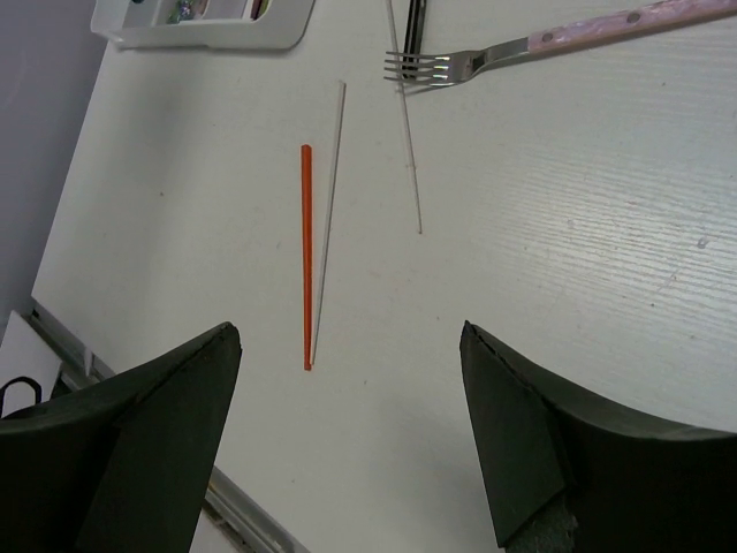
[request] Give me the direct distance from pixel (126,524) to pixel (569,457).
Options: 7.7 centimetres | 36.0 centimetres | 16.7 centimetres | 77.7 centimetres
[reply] 7.7 centimetres
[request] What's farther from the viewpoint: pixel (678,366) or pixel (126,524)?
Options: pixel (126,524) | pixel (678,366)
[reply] pixel (678,366)
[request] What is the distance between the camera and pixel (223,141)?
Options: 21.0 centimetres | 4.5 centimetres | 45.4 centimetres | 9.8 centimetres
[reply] 45.4 centimetres
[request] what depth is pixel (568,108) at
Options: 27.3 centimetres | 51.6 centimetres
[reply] 27.3 centimetres
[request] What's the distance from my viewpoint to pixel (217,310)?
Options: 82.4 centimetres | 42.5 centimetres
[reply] 42.5 centimetres
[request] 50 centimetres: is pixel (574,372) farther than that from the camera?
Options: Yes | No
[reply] No
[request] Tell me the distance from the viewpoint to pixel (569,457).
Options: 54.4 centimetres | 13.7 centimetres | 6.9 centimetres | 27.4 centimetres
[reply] 6.9 centimetres
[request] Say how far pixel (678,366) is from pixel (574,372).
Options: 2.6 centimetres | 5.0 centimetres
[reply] 5.0 centimetres
